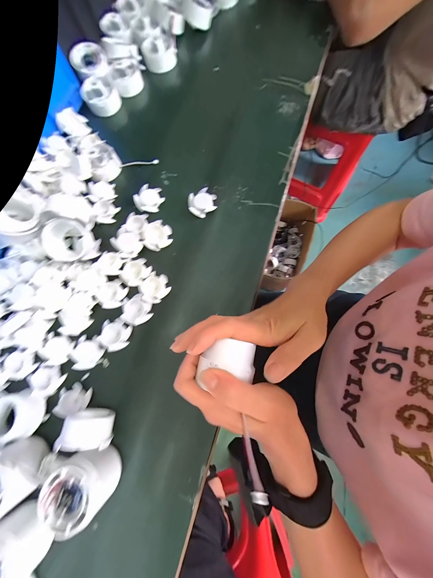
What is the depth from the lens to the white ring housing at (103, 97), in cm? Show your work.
Opposite edges: (88, 77), (114, 115)
Actual size parallel to the image plane: about 8.0 cm
Apparent size = sqrt((114 - 88)^2 + (115 - 77)^2) = 46 px
Focal length: about 200 px
Depth = focal length * actual size / apparent size = 200 * 8.0 / 46 = 34.8 cm
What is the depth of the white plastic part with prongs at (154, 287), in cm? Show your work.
Opposite edges: (144, 298), (166, 276)
Actual size parallel to the image plane: about 4.5 cm
Apparent size = sqrt((166 - 144)^2 + (298 - 276)^2) = 31 px
Depth = focal length * actual size / apparent size = 200 * 4.5 / 31 = 29.0 cm
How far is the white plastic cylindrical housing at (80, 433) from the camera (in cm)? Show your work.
Opposite edges: (58, 436), (112, 436)
Actual size parallel to the image plane: about 6.2 cm
Apparent size = 112 - 58 = 54 px
Depth = focal length * actual size / apparent size = 200 * 6.2 / 54 = 23.0 cm
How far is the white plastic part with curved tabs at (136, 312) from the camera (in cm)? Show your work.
Opposite edges: (147, 300), (126, 323)
Actual size parallel to the image plane: about 4.2 cm
Apparent size = sqrt((147 - 126)^2 + (323 - 300)^2) = 31 px
Depth = focal length * actual size / apparent size = 200 * 4.2 / 31 = 27.1 cm
